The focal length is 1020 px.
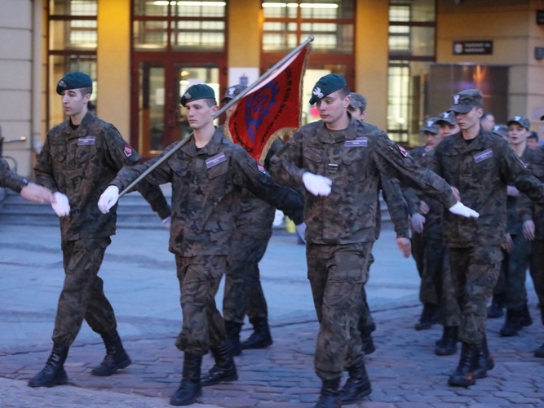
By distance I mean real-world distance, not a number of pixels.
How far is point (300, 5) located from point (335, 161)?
13.2 metres

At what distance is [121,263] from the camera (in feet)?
43.2

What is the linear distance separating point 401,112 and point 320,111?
44.2 ft

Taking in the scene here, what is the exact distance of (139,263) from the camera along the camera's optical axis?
13.2 m

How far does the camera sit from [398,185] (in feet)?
24.6

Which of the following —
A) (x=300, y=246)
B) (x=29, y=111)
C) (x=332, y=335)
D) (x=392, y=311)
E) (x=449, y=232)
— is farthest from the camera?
(x=29, y=111)

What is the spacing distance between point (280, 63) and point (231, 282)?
185cm

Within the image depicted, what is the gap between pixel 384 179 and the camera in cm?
728

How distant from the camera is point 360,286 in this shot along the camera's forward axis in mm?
6626

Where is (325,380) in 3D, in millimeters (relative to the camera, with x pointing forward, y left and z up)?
(6496, -339, -1130)

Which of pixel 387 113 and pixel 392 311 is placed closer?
pixel 392 311

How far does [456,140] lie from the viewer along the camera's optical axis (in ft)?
25.6

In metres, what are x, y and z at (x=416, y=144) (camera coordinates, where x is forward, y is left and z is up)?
(20.03, -2.85, 1.18)

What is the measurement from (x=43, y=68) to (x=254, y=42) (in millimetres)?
3976

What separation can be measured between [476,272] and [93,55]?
13.0 meters

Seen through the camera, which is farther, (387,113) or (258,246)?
(387,113)

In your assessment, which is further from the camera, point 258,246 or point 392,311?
point 392,311

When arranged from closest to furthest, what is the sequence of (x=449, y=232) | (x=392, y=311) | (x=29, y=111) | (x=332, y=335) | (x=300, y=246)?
(x=332, y=335) → (x=449, y=232) → (x=392, y=311) → (x=300, y=246) → (x=29, y=111)

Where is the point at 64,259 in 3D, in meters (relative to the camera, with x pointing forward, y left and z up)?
(7.35, 1.49, -0.40)

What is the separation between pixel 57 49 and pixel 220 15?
3136 millimetres

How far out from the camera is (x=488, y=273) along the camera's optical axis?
7.52 m

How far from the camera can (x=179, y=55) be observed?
19.3 m

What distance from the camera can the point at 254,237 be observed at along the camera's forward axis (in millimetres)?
8135
